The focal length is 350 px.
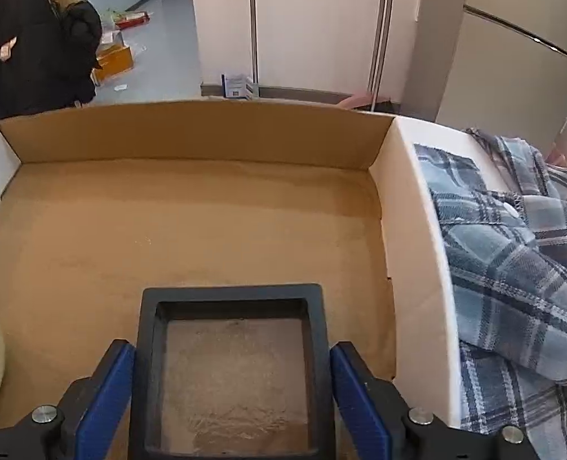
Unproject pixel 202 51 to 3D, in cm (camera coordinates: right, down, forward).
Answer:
(-34.0, -82.9, 141.2)

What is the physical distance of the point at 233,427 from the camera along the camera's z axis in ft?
0.34

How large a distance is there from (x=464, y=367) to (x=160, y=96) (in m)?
1.77

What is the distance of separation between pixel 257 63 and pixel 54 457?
1.57m

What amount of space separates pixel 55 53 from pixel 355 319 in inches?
51.90

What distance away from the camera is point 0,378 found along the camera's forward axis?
0.10m

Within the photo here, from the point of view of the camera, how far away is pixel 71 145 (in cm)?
17.4

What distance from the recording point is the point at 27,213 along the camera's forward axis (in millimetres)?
161

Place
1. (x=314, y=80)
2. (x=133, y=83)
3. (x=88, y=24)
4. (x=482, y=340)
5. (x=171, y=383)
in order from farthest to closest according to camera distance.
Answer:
(x=133, y=83) → (x=314, y=80) → (x=88, y=24) → (x=482, y=340) → (x=171, y=383)

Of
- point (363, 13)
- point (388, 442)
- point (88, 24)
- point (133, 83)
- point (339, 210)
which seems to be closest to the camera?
point (388, 442)

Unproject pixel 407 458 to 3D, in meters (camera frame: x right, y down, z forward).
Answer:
(0.030, 0.050, 0.062)

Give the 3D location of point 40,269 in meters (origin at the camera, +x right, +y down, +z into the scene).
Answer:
(-0.120, 0.018, 0.141)

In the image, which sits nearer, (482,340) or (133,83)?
(482,340)

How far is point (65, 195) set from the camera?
0.557ft

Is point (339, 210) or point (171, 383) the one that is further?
point (339, 210)

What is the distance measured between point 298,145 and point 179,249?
0.263 ft

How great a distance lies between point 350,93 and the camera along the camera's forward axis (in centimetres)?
149.1

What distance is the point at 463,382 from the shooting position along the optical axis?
129 mm

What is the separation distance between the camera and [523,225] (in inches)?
6.64

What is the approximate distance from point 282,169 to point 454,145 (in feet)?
0.48

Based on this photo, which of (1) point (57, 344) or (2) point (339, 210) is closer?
(1) point (57, 344)

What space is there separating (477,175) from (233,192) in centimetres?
16.0

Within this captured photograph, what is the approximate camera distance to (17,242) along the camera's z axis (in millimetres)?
149
